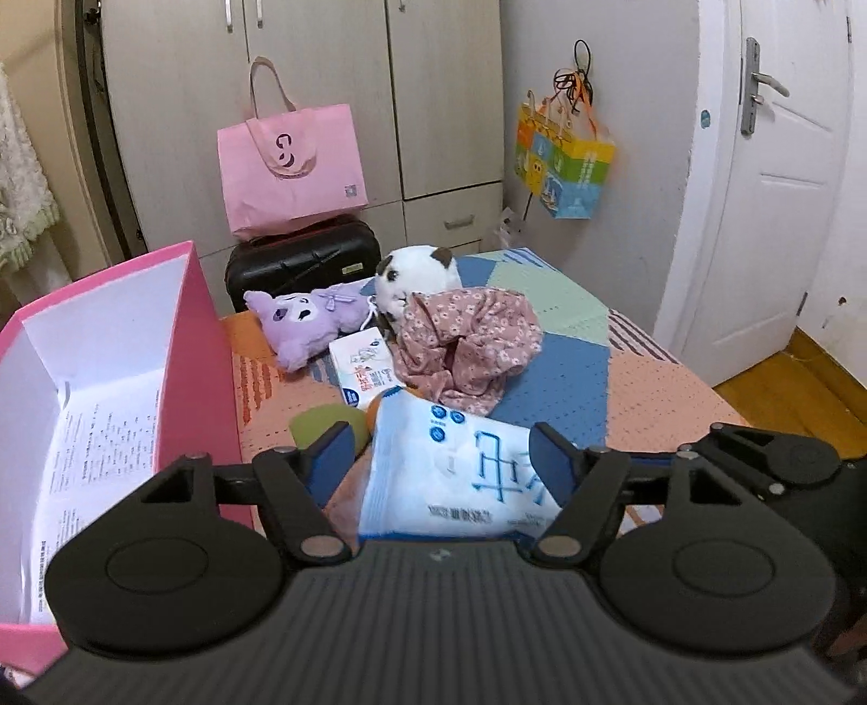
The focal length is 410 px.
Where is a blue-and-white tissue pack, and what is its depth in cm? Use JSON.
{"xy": [450, 473], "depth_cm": 16.4}
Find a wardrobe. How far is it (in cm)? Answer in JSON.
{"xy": [416, 69], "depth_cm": 87.3}
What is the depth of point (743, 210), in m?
0.68
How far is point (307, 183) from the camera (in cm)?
78.9
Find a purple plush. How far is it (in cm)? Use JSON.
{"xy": [299, 324], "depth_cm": 29.8}
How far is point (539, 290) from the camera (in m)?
0.39
